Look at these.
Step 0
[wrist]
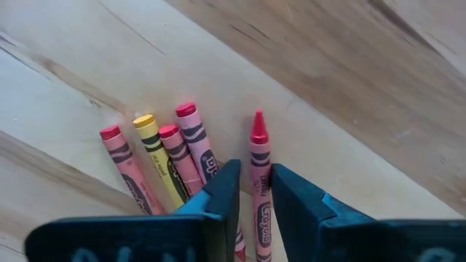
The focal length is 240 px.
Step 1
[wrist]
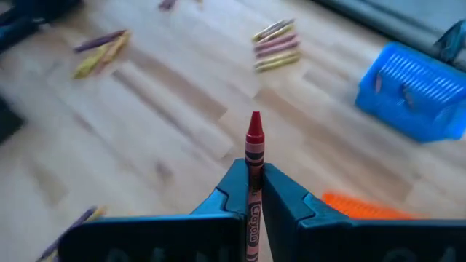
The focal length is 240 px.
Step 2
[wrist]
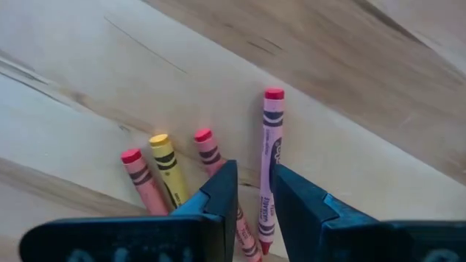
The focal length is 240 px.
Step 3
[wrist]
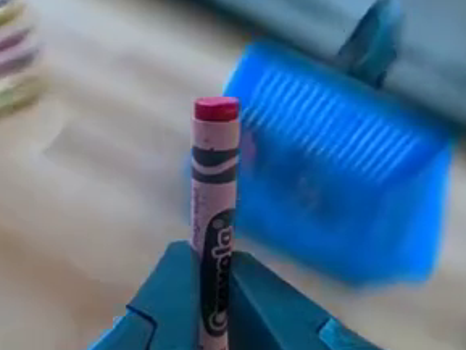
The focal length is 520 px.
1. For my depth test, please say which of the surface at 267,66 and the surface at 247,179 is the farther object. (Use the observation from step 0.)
the surface at 247,179
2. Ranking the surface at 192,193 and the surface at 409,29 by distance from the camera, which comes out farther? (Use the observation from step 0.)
the surface at 192,193
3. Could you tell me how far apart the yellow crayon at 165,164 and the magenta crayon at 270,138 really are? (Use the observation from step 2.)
0.048 m
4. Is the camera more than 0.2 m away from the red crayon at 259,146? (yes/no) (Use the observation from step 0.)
no
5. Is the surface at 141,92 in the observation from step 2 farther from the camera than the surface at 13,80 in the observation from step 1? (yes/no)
no
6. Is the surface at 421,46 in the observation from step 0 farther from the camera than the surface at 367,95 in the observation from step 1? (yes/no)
no
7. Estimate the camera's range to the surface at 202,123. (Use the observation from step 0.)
0.102 m
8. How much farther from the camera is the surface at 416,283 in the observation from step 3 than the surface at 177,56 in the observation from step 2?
0.284 m
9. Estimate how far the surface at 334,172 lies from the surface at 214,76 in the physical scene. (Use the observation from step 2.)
0.077 m
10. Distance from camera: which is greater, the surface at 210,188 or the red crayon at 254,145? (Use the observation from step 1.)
the surface at 210,188
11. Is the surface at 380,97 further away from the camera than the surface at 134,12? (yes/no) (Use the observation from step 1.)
no
